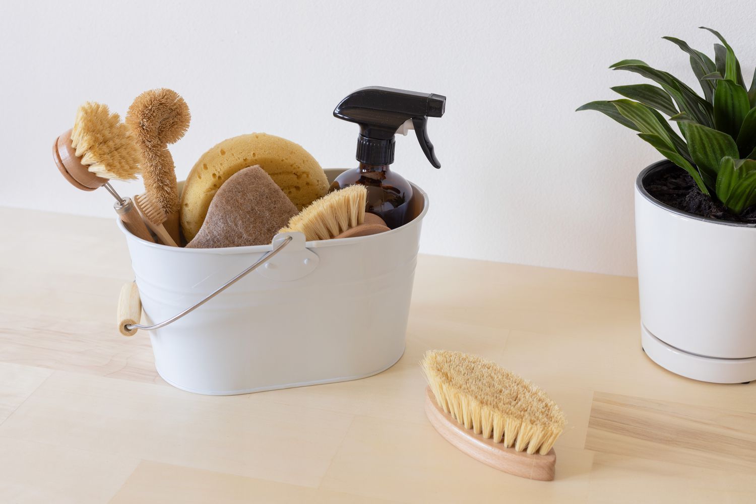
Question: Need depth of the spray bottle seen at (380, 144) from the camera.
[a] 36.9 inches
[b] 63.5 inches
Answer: [a] 36.9 inches

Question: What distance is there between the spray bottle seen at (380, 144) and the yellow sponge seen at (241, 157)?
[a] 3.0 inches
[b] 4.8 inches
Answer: [b] 4.8 inches

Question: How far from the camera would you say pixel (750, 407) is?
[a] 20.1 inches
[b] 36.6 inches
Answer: [b] 36.6 inches

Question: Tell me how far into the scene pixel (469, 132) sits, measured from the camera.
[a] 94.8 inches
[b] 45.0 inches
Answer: [b] 45.0 inches

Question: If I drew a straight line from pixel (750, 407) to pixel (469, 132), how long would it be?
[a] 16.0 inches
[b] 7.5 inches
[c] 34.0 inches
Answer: [a] 16.0 inches

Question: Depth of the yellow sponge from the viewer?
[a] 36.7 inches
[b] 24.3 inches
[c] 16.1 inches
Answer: [a] 36.7 inches

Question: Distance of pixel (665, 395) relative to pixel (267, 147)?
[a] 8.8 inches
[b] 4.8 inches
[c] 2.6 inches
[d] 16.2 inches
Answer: [d] 16.2 inches

